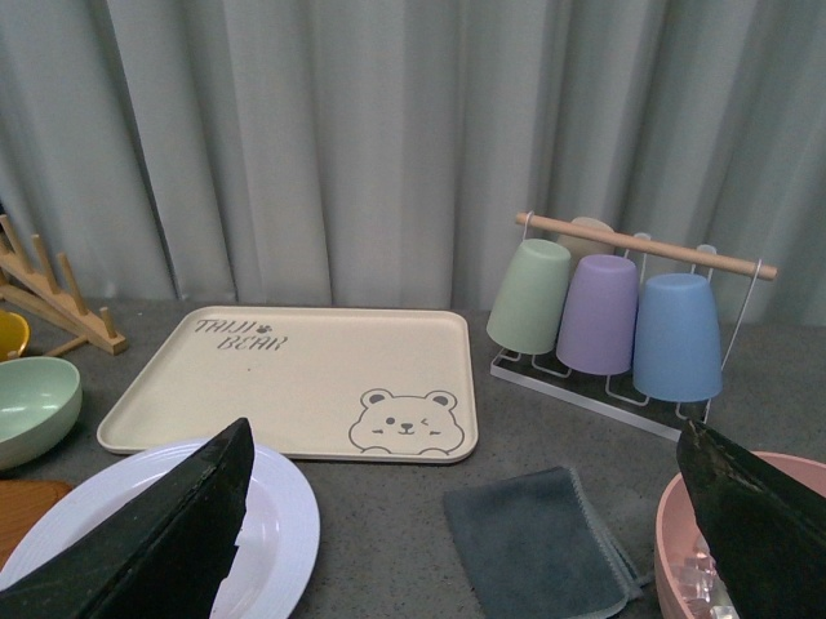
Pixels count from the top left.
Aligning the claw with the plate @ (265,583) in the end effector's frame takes 11 cm to the left and 28 cm down.
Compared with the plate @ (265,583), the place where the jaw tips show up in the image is higher.
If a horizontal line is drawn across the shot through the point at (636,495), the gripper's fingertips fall above it.
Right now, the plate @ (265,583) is 33 cm from the gripper tips.
